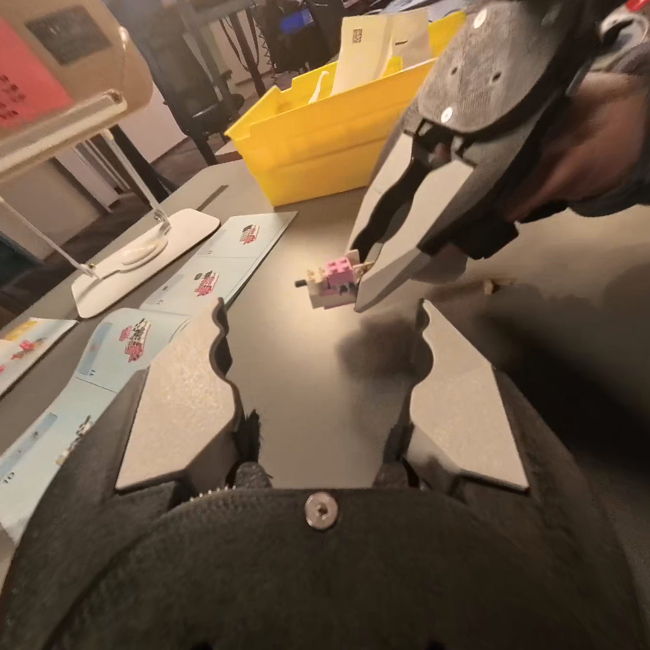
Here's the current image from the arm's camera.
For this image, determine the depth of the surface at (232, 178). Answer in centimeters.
Approximately 54.2 cm.
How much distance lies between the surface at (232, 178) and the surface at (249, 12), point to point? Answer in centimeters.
approx 296.4 cm
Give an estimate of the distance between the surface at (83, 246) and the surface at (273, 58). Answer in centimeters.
292.2 cm or so.
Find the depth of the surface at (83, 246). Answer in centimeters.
Depth: 283.0 cm.
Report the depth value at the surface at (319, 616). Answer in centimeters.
The surface at (319, 616) sits about 3.9 cm away.
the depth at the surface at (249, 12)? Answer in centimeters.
The depth is 229.9 cm.
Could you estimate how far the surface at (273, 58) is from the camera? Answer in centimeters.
Approximately 307.3 cm.
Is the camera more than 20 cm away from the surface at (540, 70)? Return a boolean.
False
